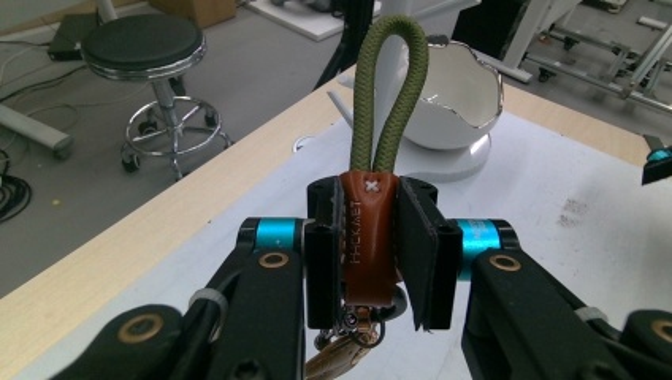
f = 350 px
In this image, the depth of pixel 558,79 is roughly 187 cm.
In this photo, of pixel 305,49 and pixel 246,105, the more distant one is pixel 305,49.
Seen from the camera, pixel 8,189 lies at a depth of 111 cm.
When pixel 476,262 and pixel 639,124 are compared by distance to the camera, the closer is pixel 476,262.
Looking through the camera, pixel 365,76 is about 11 cm away.
